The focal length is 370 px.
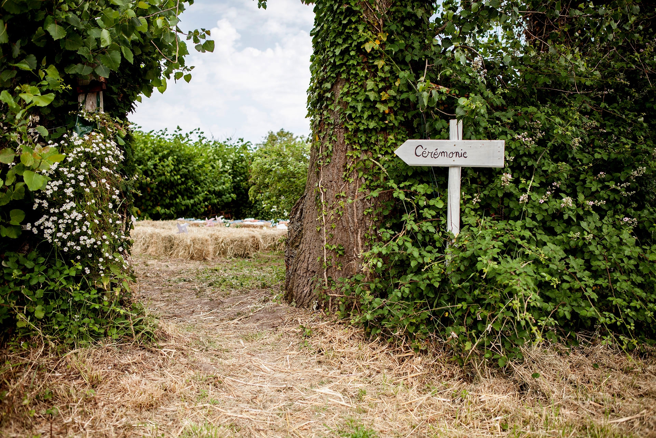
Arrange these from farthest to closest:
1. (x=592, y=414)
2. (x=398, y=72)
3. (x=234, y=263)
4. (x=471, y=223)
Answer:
(x=234, y=263) > (x=398, y=72) > (x=471, y=223) > (x=592, y=414)

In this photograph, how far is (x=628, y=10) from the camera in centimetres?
318

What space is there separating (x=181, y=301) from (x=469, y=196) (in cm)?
323

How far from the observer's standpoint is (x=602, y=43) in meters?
3.65

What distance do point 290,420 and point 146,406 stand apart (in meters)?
0.82

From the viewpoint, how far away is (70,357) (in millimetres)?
2305

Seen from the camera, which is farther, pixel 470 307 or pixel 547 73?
pixel 547 73

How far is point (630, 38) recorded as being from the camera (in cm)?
340

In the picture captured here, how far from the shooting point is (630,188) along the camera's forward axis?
3.01 metres

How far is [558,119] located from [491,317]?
5.57 feet

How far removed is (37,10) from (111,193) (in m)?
1.20

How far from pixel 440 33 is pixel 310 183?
1.79 metres

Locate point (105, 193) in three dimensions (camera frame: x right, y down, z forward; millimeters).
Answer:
(-1592, -182, 2674)

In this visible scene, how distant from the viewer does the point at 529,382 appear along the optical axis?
2.33m

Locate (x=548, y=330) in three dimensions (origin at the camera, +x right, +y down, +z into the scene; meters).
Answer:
(1.56, 0.79, 2.64)

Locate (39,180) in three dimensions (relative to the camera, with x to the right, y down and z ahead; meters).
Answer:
(-1.55, -0.20, 2.00)

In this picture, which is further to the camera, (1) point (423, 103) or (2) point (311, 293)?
(2) point (311, 293)

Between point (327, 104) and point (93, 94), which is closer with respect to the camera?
point (93, 94)

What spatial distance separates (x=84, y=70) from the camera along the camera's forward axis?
2500 millimetres

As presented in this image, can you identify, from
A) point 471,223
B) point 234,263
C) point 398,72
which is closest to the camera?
point 471,223

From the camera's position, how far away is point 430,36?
3139 millimetres

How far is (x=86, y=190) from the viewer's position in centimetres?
253

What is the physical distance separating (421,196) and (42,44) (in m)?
2.76
